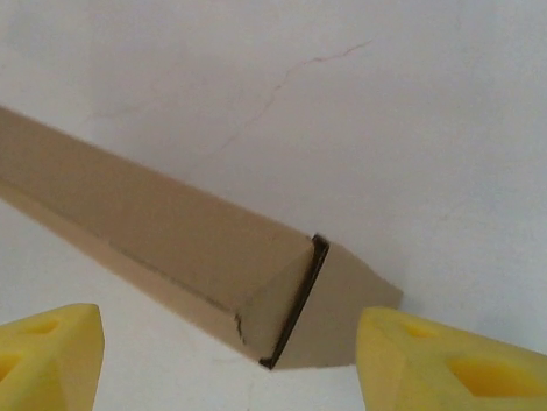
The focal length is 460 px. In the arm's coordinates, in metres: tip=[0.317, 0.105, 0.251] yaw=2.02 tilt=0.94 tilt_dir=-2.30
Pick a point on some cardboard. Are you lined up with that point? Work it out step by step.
Cardboard: at (281, 293)
Spot straight below the gripper: (400, 340)
Gap right in the picture ≈ -0.015 m
Gap up in the picture ≈ 0.014 m
Picture right, in the arm's axes = (cos(yaw), sin(yaw)) = (cos(2.02), sin(2.02)) = (-0.434, 0.901)
Picture up, in the arm's axes = (-sin(yaw), cos(yaw)) = (-0.901, -0.434)
Move = gap right × picture right + gap up × picture up = -0.015 × (-0.434, 0.901) + 0.014 × (-0.901, -0.434) = (-0.006, -0.020) m
Target = tip + move = (0.317, 0.105) + (-0.006, -0.020) = (0.311, 0.085) m
Length of the move = √((-0.006)² + (-0.020)²) = 0.021 m
Lined up (within 0.02 m)? 0.021 ≥ 0.02, so no
